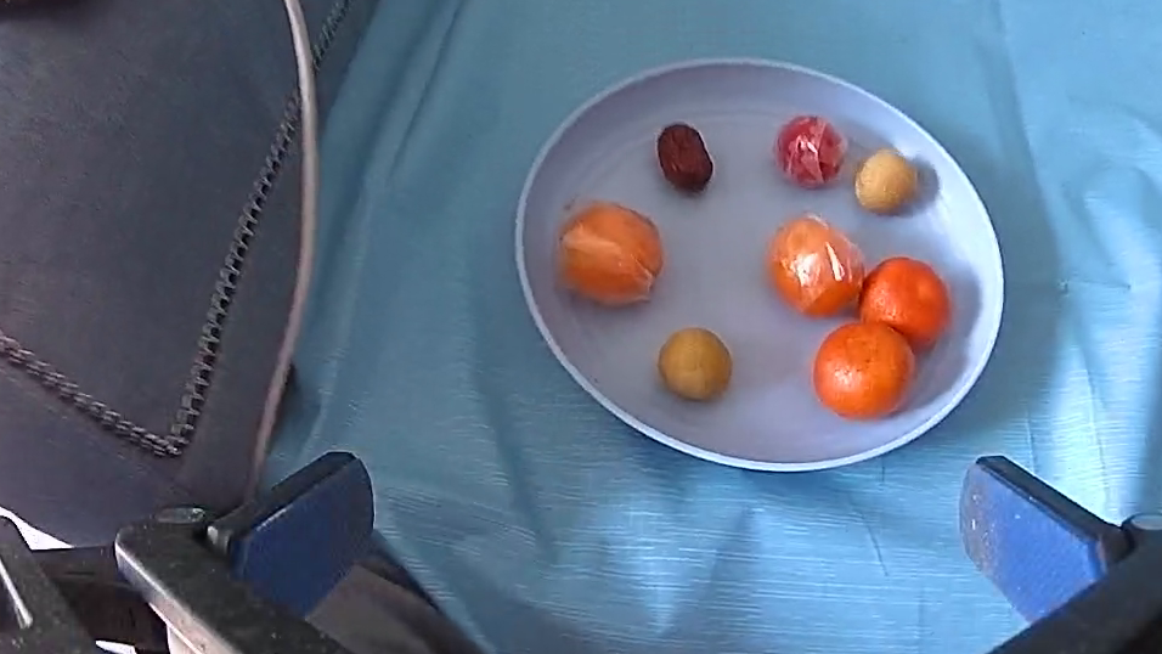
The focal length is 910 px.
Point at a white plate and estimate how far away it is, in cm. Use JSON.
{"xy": [770, 422], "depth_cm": 33.3}
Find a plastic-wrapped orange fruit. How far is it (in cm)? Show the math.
Position in the image: (817, 269)
Opposite edges: (774, 238), (856, 299)
Size in the image = √((856 - 774)² + (299 - 238)²) = 102 px
Real size ≈ 4.1 cm
Depth = focal length · real size / size in the image = 910 · 4.1 / 102 = 36.6 cm
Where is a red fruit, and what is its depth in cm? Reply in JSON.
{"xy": [810, 148], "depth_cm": 38.9}
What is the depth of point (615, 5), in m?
0.461
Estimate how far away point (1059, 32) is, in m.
0.492
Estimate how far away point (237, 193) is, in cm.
30.9
